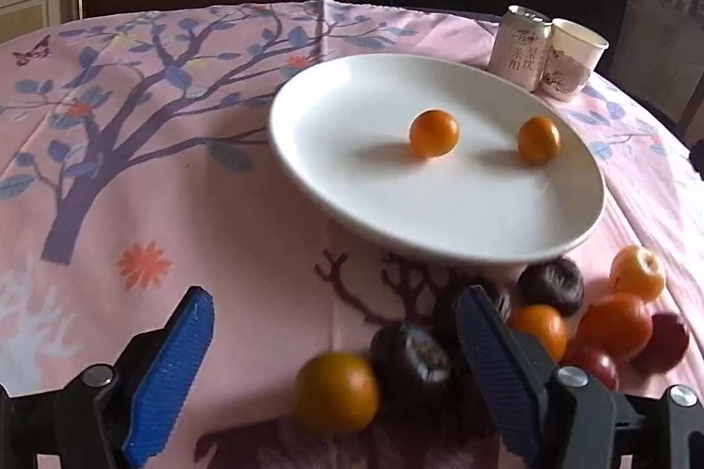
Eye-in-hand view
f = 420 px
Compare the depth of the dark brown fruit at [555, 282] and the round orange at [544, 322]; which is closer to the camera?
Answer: the round orange
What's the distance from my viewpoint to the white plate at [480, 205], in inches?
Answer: 10.9 in
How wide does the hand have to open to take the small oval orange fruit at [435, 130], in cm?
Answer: 3.7 cm
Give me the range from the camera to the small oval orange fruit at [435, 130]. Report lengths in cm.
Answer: 29.0 cm
